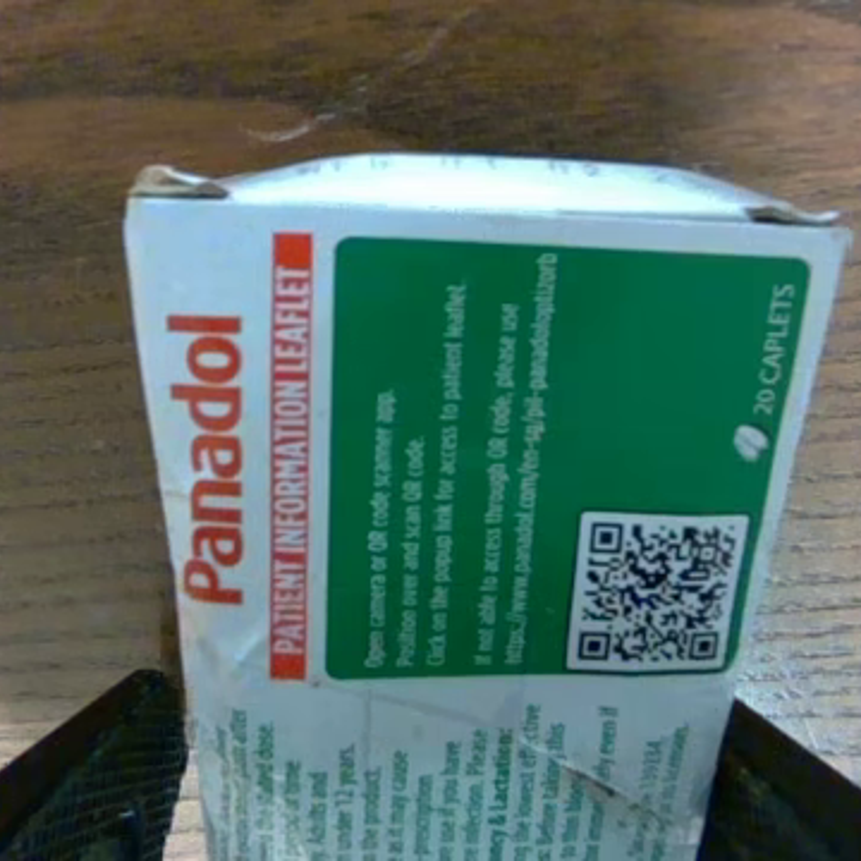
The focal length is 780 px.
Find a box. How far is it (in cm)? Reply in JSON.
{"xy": [481, 347], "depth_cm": 6.0}
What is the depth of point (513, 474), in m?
0.063
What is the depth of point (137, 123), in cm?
8.2
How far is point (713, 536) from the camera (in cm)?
6.5
